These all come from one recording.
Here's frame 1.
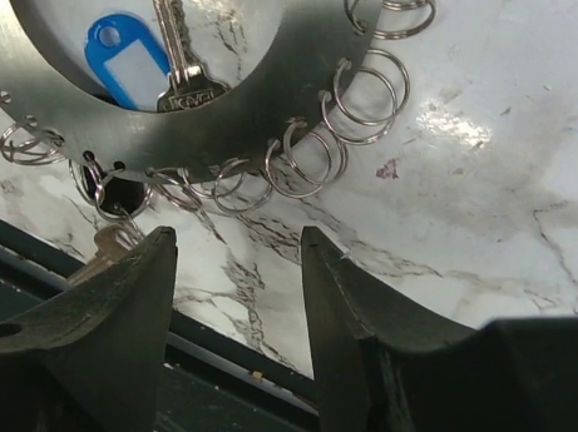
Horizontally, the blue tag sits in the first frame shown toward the left.
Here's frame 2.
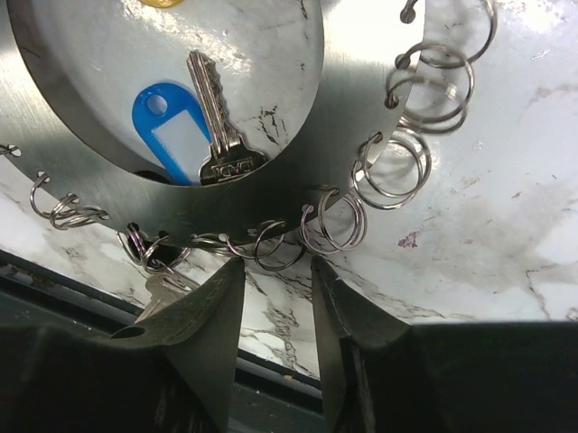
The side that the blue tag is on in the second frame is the left.
